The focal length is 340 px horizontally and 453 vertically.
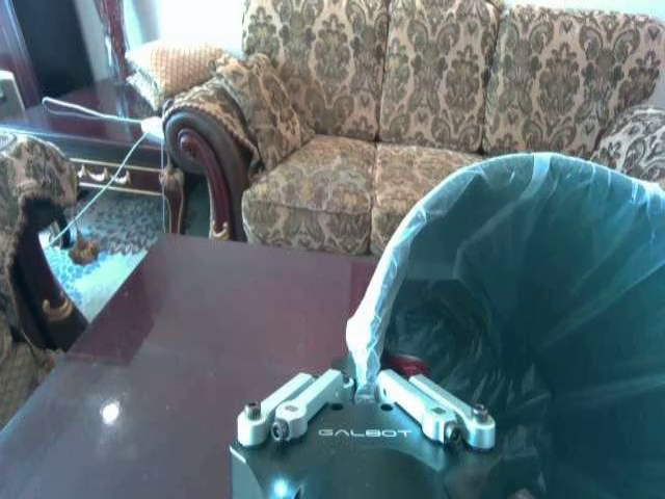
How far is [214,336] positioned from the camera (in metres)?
0.75

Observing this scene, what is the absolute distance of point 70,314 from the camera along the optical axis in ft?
3.88

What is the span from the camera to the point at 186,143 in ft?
4.38

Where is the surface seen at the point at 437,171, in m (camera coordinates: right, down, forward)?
(0.449, -0.278, 1.525)

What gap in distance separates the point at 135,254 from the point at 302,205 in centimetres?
98.8

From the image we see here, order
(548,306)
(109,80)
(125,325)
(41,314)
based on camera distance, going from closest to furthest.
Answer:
(548,306) → (125,325) → (41,314) → (109,80)

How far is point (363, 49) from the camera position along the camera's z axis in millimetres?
1686

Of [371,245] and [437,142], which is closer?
[371,245]

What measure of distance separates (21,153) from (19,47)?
1306mm

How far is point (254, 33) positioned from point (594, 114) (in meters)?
1.70

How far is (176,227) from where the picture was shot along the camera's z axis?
158.4cm

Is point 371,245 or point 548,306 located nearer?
point 548,306

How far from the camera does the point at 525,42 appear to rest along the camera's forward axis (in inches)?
62.98

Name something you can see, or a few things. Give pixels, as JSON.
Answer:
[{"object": "trash bin", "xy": [540, 301]}]

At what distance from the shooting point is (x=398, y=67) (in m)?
1.70

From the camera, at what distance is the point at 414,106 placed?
1.72m

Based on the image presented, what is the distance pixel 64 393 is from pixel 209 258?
0.41m

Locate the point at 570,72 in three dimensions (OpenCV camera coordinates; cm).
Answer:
(110.3, -64.3, 159.4)
